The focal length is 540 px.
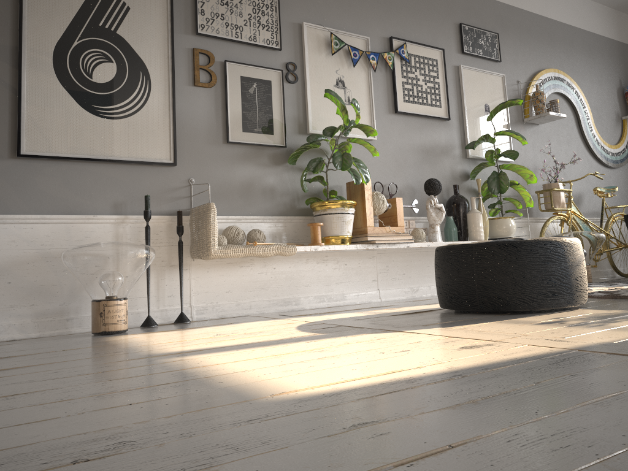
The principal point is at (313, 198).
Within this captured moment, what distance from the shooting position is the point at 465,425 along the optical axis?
86 cm

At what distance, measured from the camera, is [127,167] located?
3.00 meters

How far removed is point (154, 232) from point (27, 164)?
0.72 m

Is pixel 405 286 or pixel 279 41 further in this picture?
pixel 405 286

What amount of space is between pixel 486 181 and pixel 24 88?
11.2ft

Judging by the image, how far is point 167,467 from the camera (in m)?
0.76

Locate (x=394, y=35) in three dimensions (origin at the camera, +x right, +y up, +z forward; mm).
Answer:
(633, 1276, 4260)

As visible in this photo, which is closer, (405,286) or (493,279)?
(493,279)

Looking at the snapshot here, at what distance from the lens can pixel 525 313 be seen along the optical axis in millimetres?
2513

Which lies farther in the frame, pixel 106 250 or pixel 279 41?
pixel 279 41

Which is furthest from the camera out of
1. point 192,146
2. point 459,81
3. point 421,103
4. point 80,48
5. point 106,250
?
point 459,81

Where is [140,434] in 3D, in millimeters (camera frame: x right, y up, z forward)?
(-294, -400, 918)

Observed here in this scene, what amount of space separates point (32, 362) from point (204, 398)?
3.15 feet

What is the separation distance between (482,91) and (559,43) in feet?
4.74

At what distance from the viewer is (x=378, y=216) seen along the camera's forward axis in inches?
151

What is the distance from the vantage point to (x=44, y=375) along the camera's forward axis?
61.2 inches

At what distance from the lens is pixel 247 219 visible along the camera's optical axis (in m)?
3.34

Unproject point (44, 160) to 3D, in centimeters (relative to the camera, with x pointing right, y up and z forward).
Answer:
(-138, 19, 278)

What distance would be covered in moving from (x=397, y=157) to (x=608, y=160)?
9.47 ft

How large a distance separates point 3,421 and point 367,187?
274 centimetres

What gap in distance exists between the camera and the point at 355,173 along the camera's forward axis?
3382mm

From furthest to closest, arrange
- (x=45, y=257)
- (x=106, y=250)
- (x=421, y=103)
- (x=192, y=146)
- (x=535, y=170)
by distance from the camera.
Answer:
(x=535, y=170)
(x=421, y=103)
(x=192, y=146)
(x=45, y=257)
(x=106, y=250)

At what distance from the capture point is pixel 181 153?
3.19 m
